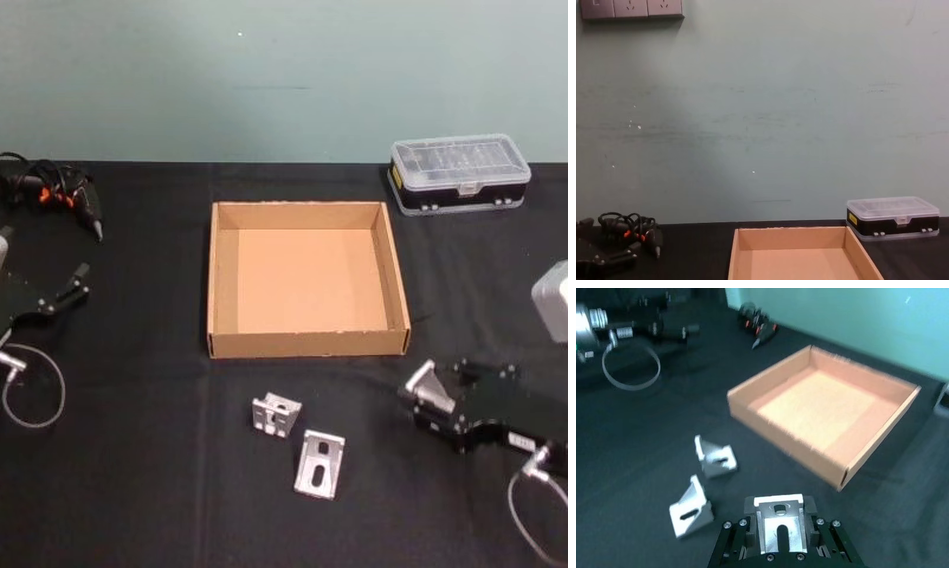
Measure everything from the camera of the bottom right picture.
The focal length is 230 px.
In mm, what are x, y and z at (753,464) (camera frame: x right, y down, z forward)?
(-10, 47, 293)

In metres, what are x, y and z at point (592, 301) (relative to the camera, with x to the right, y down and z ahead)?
(-0.530, -0.397, 0.710)

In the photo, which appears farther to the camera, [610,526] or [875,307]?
[875,307]

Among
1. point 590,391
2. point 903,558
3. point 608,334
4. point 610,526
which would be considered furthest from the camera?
point 590,391

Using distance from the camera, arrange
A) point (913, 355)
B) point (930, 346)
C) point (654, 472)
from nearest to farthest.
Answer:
point (654, 472) < point (930, 346) < point (913, 355)

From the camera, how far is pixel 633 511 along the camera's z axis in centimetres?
25.2

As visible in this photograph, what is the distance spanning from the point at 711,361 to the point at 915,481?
415mm

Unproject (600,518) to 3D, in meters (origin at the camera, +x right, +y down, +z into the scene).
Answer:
(-0.176, 0.098, 0.247)

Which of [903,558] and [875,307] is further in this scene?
[875,307]

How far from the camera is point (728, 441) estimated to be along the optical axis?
32.3 cm

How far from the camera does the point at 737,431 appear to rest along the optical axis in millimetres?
337

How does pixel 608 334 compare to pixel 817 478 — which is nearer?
pixel 817 478

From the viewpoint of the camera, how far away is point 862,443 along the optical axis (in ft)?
1.023

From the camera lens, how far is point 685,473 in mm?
287

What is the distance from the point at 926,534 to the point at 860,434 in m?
0.140

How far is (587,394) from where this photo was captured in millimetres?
407

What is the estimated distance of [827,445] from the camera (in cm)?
31.1

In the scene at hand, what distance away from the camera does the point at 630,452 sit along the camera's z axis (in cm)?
31.2

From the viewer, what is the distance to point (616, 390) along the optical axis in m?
0.417

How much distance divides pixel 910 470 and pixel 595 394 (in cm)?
51.0

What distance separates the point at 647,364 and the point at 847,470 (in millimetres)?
443

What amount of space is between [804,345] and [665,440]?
37.3 cm

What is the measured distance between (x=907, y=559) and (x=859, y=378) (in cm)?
27.5
